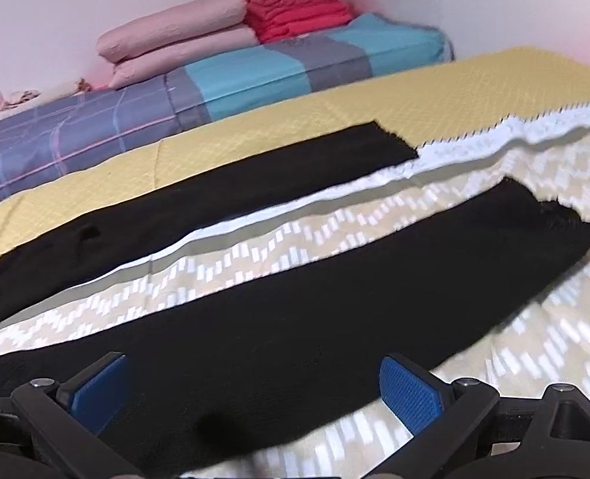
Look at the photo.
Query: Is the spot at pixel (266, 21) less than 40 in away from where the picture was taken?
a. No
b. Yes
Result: a. No
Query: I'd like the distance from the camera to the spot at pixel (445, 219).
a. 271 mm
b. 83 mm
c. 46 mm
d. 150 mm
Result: a. 271 mm
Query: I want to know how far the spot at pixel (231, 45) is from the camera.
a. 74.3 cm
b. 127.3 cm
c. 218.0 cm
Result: b. 127.3 cm
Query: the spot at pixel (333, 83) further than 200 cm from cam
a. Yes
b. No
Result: b. No
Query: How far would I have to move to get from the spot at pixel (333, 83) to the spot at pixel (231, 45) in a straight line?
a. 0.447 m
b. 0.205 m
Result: a. 0.447 m
